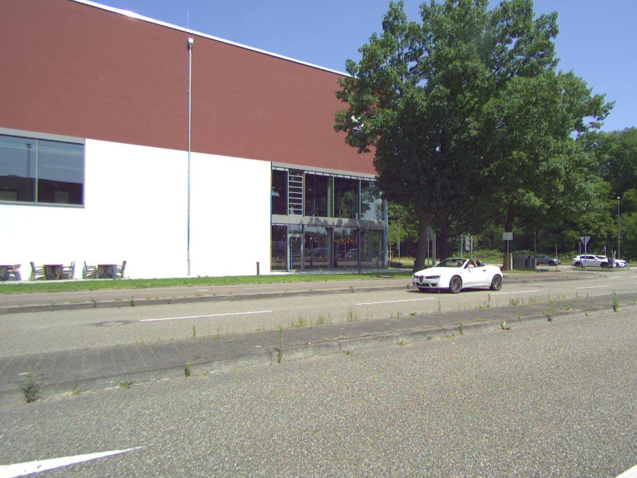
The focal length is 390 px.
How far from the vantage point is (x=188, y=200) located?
24.0 meters

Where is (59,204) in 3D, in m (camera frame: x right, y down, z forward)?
(-13.46, -1.71, 20.77)

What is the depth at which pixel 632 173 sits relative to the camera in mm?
73925

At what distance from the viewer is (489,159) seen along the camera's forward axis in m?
22.6

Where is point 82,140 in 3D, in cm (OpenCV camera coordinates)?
(-1260, -504, 2133)

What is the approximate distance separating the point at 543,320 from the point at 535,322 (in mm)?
327

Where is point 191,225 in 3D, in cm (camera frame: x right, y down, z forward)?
(-770, -75, 2406)

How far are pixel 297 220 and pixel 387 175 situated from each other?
7.15m

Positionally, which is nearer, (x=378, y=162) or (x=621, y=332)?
(x=621, y=332)

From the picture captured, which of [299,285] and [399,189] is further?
[399,189]

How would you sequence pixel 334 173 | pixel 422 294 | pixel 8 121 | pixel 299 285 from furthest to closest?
pixel 334 173 > pixel 8 121 > pixel 299 285 > pixel 422 294

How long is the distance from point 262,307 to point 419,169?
1540 cm

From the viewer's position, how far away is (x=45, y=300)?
1104 centimetres

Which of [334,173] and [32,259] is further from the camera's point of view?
[334,173]

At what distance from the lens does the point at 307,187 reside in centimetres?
3393

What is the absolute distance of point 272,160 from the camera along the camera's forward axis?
26713 mm

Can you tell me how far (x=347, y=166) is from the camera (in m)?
29.8

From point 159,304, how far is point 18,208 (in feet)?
45.7

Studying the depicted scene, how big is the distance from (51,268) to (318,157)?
57.1ft

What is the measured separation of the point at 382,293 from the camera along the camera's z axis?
14067 mm

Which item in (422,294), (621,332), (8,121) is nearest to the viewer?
(621,332)

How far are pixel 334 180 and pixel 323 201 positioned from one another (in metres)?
1.94

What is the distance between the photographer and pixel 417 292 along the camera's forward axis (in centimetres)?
1405
